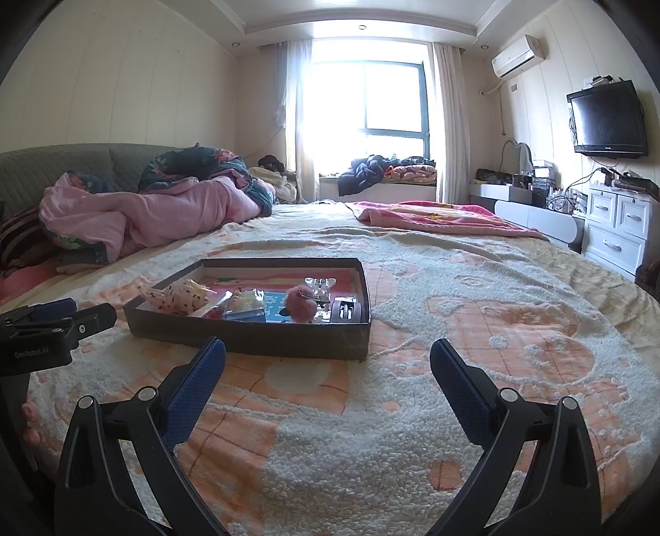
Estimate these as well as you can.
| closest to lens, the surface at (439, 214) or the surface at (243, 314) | the surface at (243, 314) |
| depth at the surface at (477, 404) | 6.2 cm |
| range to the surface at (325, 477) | 11.0 cm |
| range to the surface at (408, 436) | 13.5 cm |
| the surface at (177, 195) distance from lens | 82.8 cm |
